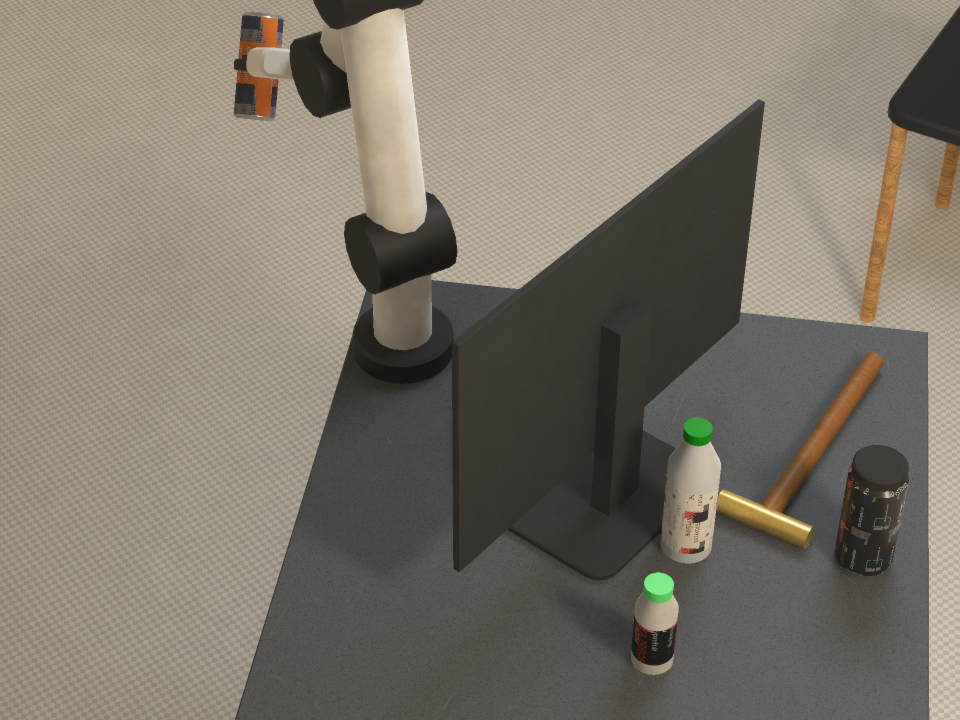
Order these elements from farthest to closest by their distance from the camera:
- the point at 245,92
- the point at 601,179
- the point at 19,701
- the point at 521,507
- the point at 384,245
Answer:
the point at 601,179
the point at 19,701
the point at 245,92
the point at 384,245
the point at 521,507

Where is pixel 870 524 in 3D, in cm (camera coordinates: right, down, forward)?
(41.5, 17.5, 220.8)

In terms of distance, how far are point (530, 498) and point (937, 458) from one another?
1.461 metres

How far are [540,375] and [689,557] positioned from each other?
318 millimetres

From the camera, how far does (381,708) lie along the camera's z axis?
2132 mm

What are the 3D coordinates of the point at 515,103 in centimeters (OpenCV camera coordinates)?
(7.2, -52.2, 422.8)

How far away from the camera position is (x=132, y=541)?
333.2cm

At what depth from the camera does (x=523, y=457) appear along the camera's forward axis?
2146 mm

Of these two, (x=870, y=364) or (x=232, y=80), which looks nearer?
(x=870, y=364)

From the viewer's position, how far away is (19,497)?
3403 mm

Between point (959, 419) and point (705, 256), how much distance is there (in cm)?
140.6

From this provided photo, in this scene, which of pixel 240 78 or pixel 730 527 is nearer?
pixel 730 527

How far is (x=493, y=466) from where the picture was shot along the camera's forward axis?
2.102 m

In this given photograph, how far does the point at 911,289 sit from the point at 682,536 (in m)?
1.679

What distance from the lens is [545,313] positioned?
204.4 cm

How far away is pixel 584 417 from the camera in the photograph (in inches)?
87.39

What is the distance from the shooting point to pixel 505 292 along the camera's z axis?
103.12 inches
